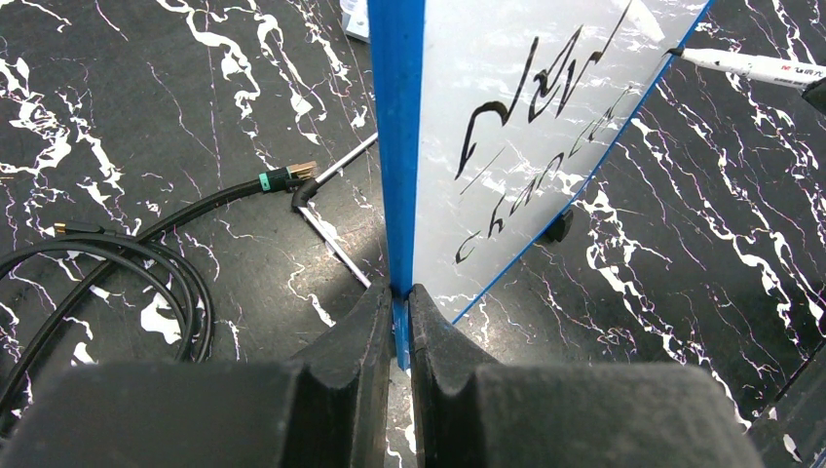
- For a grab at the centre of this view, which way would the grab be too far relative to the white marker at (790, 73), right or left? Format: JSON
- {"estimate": "left"}
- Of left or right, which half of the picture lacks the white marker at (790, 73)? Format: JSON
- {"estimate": "left"}
